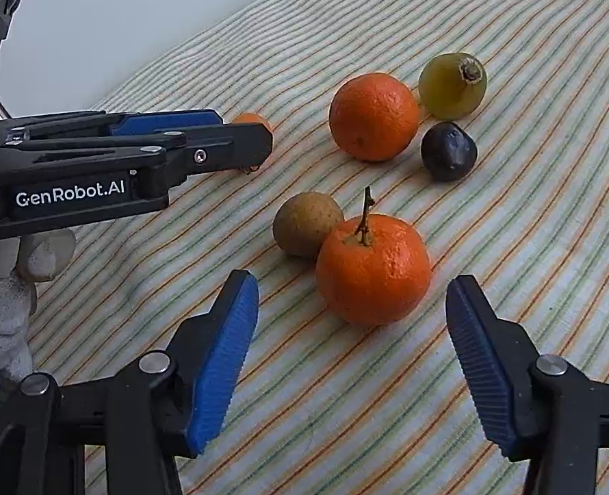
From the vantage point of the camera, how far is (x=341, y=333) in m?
0.14

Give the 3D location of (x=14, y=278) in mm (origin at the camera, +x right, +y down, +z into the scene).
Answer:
(-115, 18, 138)

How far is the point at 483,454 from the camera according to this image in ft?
0.36

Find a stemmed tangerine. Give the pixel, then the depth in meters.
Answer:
[373, 268], 0.125 meters

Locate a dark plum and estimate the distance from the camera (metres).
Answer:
(449,152), 0.159 metres

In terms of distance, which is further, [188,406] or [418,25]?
[418,25]

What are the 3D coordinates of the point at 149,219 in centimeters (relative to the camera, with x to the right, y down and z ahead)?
(-7.6, -1.2, 19.7)

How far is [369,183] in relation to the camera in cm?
17.6

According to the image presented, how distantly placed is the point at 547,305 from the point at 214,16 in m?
0.32

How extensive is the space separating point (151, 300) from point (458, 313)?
0.12m

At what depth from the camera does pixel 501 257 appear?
142 mm

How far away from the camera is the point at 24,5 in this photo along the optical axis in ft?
0.69

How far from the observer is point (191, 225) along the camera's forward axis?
18.9cm

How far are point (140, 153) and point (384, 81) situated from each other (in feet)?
0.34

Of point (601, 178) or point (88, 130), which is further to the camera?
point (88, 130)

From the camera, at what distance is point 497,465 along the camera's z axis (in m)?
0.11

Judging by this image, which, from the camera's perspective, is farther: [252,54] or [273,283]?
[252,54]

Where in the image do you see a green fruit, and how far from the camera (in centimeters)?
(452, 75), 16.8 centimeters

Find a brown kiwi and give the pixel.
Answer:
(307,224)

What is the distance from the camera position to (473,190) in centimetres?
16.2

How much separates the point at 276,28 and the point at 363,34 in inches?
2.67
